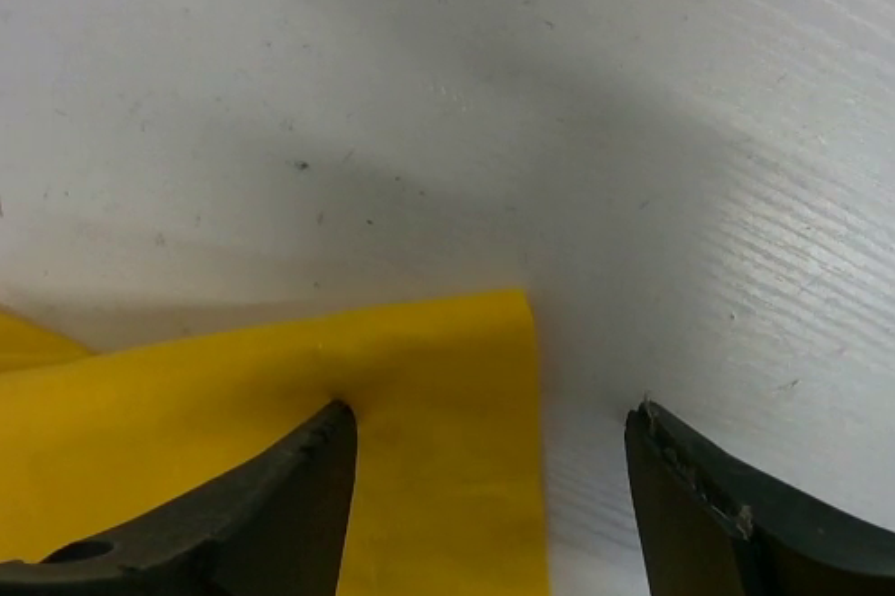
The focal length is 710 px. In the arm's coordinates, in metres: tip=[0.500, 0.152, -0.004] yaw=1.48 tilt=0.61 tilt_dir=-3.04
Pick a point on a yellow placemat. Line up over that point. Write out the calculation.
Yellow placemat: at (47, 439)
Spot straight below the gripper: (492, 413)
Error right in the image ≈ -0.090 m
Error up in the image ≈ -0.003 m
Image right, in the arm's axes = (cos(yaw), sin(yaw)) = (cos(1.48), sin(1.48)) = (0.091, 0.996)
Image up, in the arm's axes = (-sin(yaw), cos(yaw)) = (-0.996, 0.091)
Move = error right * image right + error up * image up = -0.090 * (0.091, 0.996) + (-0.003) * (-0.996, 0.091) = (-0.005, -0.090) m
Goal = tip + move = (0.500, 0.152) + (-0.005, -0.090) = (0.495, 0.062) m
Length of the move = sqrt((-0.005)^2 + (-0.090)^2) = 0.090 m
Lined up before the move (within 0.02 m)? 0.090 >= 0.02, so no
